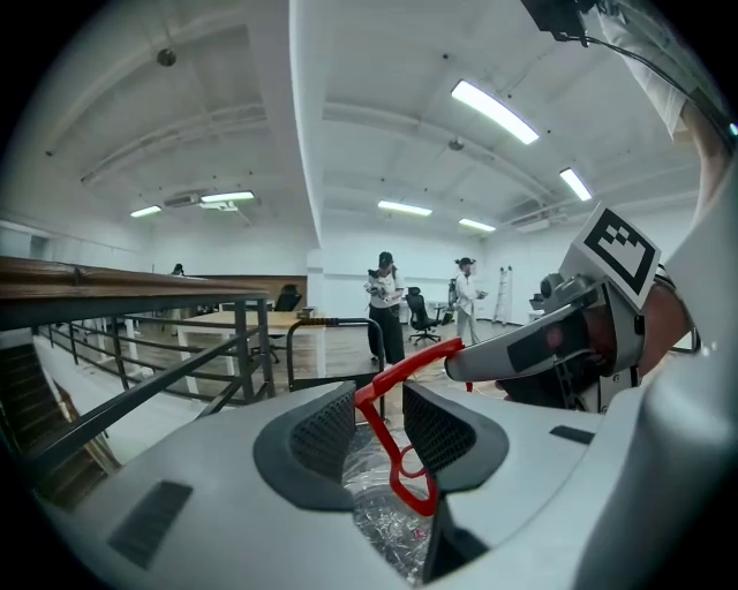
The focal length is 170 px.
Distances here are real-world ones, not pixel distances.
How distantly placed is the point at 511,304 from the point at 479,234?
271.1cm

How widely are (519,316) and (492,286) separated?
1.389m

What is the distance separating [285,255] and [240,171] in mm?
2226

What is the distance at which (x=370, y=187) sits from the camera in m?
3.571

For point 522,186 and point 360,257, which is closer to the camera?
point 522,186

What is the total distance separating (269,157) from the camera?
233.1cm

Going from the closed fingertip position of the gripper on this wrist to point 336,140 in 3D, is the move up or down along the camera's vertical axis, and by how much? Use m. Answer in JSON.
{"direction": "up", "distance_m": 2.590}

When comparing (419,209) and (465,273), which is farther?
(419,209)

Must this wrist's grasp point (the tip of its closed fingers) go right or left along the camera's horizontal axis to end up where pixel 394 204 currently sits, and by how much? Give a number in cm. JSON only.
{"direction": "right", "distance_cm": 39.5}

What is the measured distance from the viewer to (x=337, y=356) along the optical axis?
8.338ft

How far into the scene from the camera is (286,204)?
12.443ft

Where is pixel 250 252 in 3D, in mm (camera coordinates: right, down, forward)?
(-3250, -1105, 3936)

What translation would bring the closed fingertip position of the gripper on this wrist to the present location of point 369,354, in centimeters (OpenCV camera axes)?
(-10.1, 88.9, 258.0)

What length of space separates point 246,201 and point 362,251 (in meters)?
3.261

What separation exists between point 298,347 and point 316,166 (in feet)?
9.518

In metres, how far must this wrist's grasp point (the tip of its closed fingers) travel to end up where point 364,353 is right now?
2.787

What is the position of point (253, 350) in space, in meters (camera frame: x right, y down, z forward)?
(-1.857, 0.849, 2.275)

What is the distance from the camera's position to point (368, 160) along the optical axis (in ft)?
9.153

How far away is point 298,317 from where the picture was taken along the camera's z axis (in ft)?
4.479

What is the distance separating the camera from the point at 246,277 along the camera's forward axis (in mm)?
3928

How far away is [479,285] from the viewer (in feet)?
19.393

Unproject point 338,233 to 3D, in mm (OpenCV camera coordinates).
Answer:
(-995, -1669, 4503)

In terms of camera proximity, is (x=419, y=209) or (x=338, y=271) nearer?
(x=419, y=209)

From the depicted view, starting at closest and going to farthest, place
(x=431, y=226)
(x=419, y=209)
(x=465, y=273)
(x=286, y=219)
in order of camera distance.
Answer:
(x=465, y=273), (x=419, y=209), (x=286, y=219), (x=431, y=226)

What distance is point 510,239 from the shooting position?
15.442ft

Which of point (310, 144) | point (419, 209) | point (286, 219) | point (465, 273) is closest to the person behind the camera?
point (310, 144)

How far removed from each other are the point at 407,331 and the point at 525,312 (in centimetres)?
375.8
